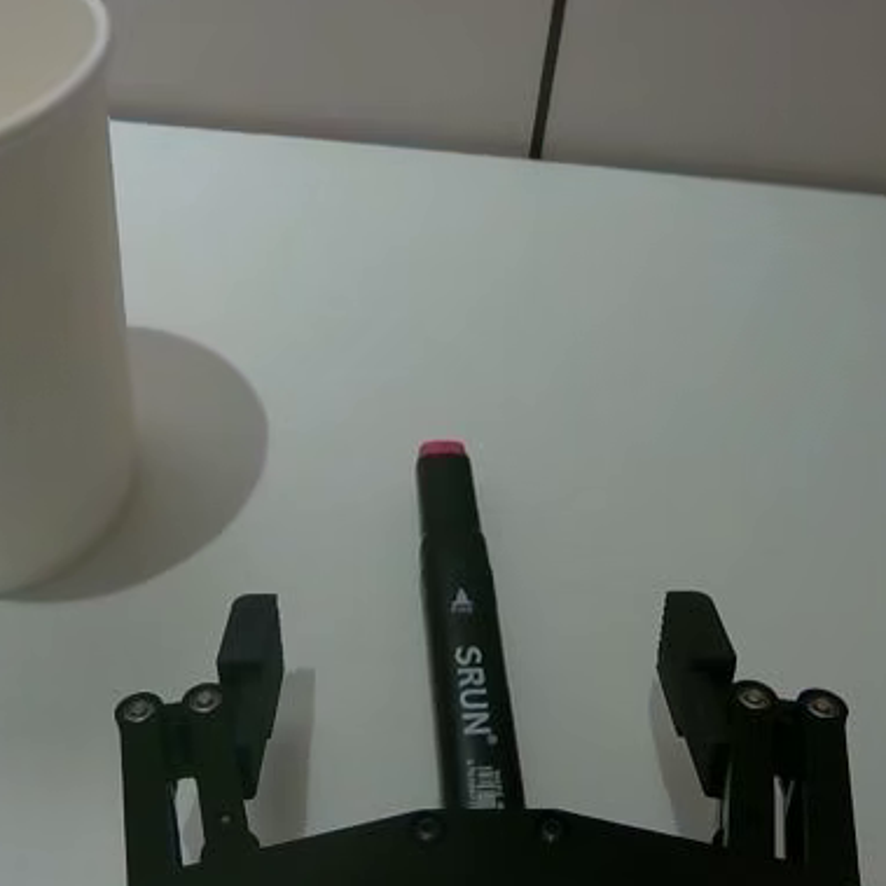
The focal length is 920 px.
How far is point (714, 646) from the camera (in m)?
0.158
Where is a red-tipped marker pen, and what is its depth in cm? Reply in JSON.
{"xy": [480, 770], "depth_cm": 17.0}
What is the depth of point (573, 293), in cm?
29.6
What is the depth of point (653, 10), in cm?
31.0
